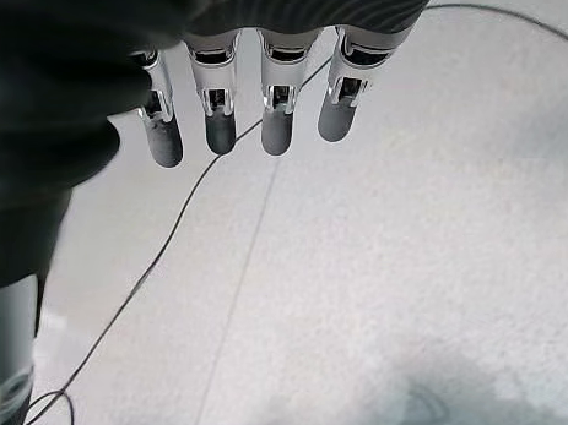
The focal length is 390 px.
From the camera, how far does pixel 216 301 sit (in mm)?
558

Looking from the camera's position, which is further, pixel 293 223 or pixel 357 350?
pixel 293 223

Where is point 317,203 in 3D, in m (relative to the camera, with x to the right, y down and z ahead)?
(0.046, -0.012, 0.561)

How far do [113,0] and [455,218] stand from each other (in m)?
0.48

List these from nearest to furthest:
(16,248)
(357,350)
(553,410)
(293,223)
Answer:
(16,248) → (553,410) → (357,350) → (293,223)

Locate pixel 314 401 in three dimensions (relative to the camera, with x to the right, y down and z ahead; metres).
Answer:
(0.035, 0.217, 0.436)

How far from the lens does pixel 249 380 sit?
0.48 m

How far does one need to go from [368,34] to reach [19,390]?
112 mm

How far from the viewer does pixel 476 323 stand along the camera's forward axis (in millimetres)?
407

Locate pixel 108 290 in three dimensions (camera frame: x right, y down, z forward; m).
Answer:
(-0.323, 0.144, 0.676)

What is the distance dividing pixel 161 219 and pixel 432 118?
0.47 meters

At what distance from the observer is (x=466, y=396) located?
1.248ft

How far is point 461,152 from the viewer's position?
50.2cm

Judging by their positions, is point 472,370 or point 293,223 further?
point 293,223

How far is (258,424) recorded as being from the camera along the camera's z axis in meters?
0.45

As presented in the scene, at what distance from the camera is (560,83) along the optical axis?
1.621 ft

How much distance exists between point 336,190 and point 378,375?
0.25m

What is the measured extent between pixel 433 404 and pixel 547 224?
0.22m

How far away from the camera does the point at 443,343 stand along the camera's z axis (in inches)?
16.17

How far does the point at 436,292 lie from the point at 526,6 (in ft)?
1.38

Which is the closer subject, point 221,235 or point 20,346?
point 20,346

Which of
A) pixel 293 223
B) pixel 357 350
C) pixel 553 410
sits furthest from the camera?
pixel 293 223

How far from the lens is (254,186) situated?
24.98 inches
